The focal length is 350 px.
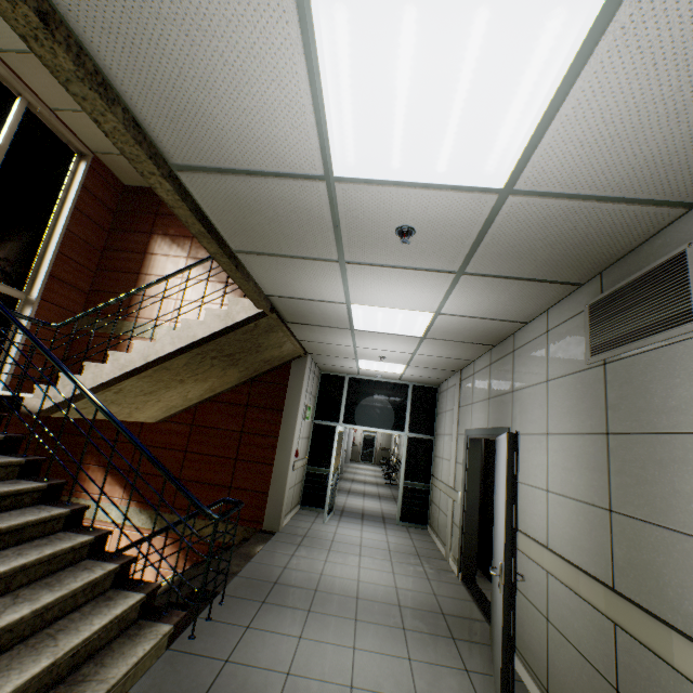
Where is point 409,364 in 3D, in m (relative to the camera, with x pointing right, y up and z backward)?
(1.22, -0.34, -6.66)

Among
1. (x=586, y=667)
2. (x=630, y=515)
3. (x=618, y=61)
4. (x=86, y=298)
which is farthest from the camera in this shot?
(x=86, y=298)

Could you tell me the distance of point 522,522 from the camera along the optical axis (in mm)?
3420

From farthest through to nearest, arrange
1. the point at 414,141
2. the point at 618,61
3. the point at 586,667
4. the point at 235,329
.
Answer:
the point at 235,329, the point at 586,667, the point at 414,141, the point at 618,61

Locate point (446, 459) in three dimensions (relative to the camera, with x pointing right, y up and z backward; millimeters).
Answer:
(1987, -2245, -6875)

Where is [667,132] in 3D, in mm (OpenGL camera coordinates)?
(1368, 911, -1477)

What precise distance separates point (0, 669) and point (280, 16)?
3.49m

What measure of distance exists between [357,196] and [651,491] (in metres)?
2.40

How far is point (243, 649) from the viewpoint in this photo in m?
2.92

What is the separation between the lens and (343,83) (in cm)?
146

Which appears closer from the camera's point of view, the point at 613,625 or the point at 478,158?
the point at 478,158

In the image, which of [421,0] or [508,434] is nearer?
[421,0]

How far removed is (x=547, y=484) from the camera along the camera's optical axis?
120 inches

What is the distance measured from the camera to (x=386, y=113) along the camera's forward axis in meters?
1.57

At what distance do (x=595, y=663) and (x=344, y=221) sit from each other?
3321 mm

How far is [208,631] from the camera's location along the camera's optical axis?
3.08m

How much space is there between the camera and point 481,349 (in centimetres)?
501

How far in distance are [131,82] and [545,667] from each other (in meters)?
4.70

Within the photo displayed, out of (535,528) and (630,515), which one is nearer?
(630,515)

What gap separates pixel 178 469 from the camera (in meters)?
6.55

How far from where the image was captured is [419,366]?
22.1 feet

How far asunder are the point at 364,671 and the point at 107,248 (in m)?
8.93

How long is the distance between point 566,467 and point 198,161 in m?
3.43
